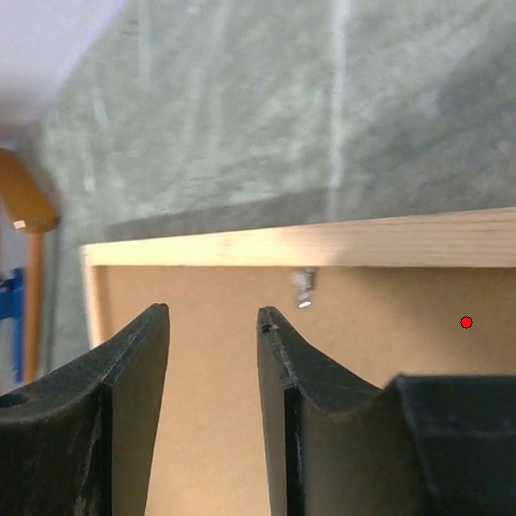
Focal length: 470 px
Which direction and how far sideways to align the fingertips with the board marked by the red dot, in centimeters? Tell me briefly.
That's 7.3 cm right.
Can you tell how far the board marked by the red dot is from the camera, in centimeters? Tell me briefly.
Close to 13.3 cm.
